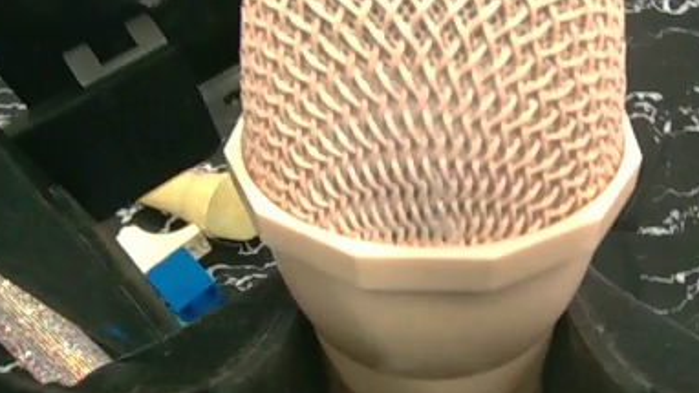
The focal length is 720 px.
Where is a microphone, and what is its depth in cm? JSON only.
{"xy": [432, 148], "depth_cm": 7.9}
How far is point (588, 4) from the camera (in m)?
0.08
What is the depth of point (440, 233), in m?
0.08
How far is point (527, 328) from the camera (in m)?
0.09
